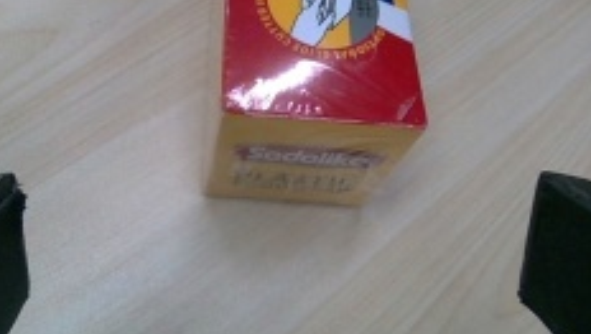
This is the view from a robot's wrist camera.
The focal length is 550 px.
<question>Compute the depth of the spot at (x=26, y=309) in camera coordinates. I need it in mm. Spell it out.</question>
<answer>one hundred forty-eight millimetres</answer>
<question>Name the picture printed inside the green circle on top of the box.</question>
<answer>The circle on the box is yellow-orange rather than green, and it shows a drawing of what looks like a white hand.</answer>
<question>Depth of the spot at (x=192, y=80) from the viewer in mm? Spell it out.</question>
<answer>one hundred ninety-three millimetres</answer>
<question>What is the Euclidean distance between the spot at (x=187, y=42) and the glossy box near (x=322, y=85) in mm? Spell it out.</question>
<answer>seventy-nine millimetres</answer>
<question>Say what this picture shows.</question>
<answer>A shiny, plastic-wrapped red and tan box sits on a light wooden surface, with two dark gripper fingers at the left and right edges.</answer>
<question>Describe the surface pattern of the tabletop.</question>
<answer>The tabletop has a pale wood-grain pattern with diagonal streaks.</answer>
